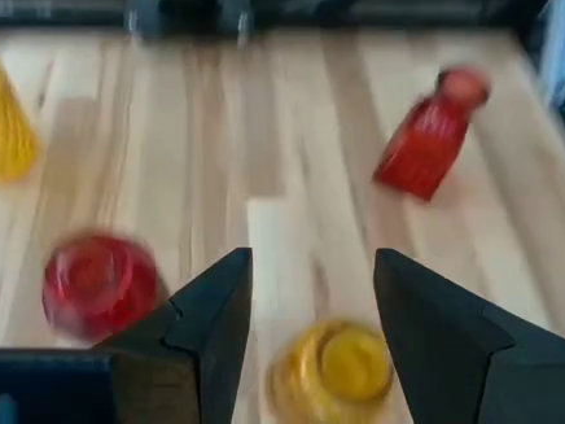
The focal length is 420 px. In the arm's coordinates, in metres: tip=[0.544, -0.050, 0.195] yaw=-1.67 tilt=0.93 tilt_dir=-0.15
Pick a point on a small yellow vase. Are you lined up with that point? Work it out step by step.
Small yellow vase: at (333, 362)
Where the gripper would land if it went straight down: (279, 385)
Offset right in the image ~ 0.019 m
Offset up in the image ~ -0.004 m
Image right, in the arm's axes = (cos(yaw), sin(yaw)) = (cos(-1.67), sin(-1.67)) = (-0.099, -0.995)
Image up, in the arm's axes = (-sin(yaw), cos(yaw)) = (0.995, -0.099)
Move = offset right * image right + offset up * image up = 0.019 * (-0.099, -0.995) + (-0.004) * (0.995, -0.099) = (-0.006, -0.019) m
Goal = tip + move = (0.544, -0.050) + (-0.006, -0.019) = (0.538, -0.069) m
Length of the move = sqrt((-0.006)**2 + (-0.019)**2) = 0.01992 m
Lined up (within 0.02 m)? 0.01992 < 0.02, so yes
